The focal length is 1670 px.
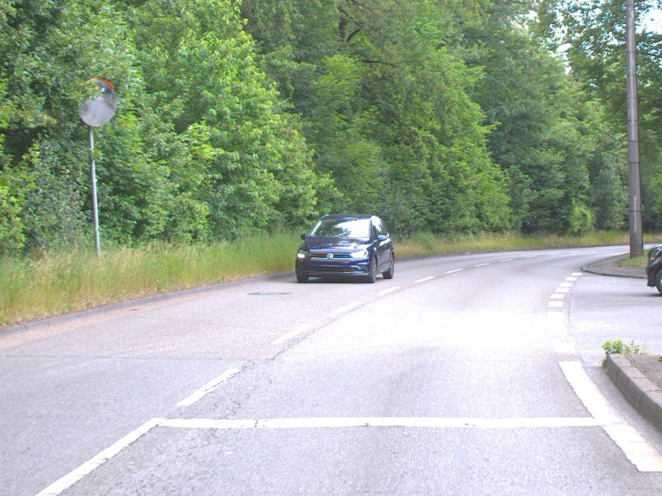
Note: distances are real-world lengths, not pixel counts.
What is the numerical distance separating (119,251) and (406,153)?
115 feet

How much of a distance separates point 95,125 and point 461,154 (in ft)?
143

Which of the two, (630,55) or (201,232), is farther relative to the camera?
(630,55)

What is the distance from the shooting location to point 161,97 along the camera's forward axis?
34.9m

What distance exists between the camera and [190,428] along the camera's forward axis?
12.6 metres

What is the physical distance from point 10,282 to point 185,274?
9714 mm

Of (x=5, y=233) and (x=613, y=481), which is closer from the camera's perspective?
(x=613, y=481)

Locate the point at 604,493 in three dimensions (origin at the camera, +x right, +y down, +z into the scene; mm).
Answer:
(1567, 1396, 9511)

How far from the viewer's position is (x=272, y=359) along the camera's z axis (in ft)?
59.8

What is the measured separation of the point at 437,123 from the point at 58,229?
138 feet

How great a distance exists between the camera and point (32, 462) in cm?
1083

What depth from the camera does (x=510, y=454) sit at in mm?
11162

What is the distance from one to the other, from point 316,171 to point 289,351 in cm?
2637

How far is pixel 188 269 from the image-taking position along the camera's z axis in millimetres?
30898

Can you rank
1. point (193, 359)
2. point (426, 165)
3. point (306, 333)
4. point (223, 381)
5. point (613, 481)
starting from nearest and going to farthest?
point (613, 481)
point (223, 381)
point (193, 359)
point (306, 333)
point (426, 165)

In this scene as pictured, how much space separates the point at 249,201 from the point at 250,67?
348 centimetres

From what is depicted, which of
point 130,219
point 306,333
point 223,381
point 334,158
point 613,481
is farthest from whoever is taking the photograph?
point 334,158

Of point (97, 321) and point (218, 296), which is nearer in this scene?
point (97, 321)

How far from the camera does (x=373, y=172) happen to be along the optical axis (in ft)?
176

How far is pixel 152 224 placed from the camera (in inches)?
1242

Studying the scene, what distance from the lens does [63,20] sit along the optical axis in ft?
91.9

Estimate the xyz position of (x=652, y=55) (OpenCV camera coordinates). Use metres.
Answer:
(10.25, -6.09, 52.90)

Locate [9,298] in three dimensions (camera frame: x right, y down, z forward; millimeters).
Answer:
(-3963, 622, 20683)
